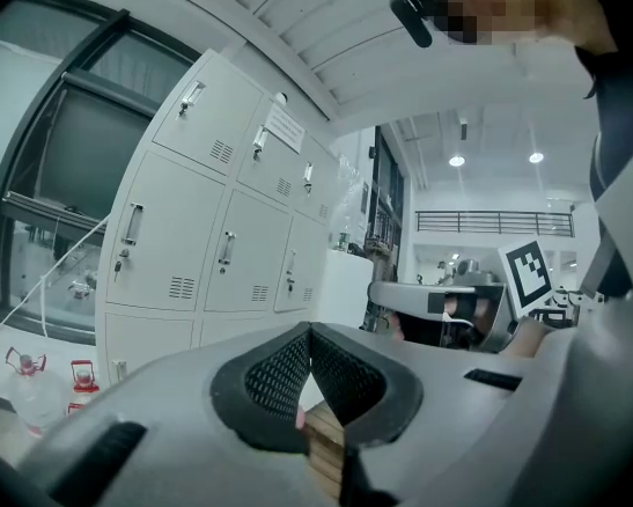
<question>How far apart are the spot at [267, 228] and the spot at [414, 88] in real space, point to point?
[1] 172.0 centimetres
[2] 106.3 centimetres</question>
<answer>[1]</answer>
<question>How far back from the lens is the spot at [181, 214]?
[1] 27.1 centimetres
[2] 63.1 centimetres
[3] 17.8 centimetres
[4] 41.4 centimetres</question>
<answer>[4]</answer>
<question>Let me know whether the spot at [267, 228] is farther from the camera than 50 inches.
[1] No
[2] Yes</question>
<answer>[1]</answer>
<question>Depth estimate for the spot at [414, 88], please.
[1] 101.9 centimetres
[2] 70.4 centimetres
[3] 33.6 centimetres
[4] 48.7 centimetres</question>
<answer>[1]</answer>
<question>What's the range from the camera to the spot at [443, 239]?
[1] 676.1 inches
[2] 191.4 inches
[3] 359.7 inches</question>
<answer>[2]</answer>
